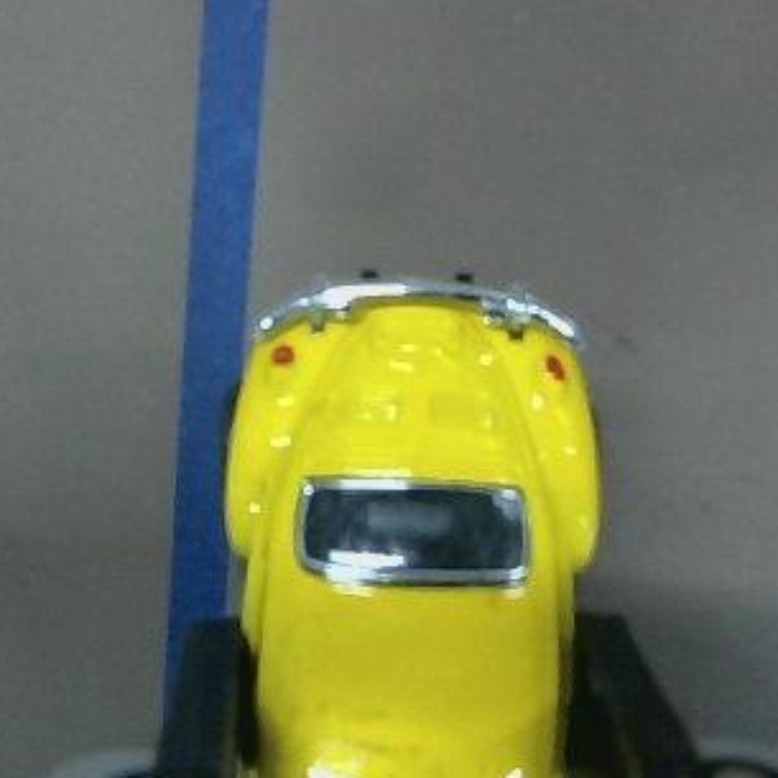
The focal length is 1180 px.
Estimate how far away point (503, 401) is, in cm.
13.9
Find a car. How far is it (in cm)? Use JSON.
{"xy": [409, 452], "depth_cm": 13.4}
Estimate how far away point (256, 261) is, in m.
0.194
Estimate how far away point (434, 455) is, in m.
0.134
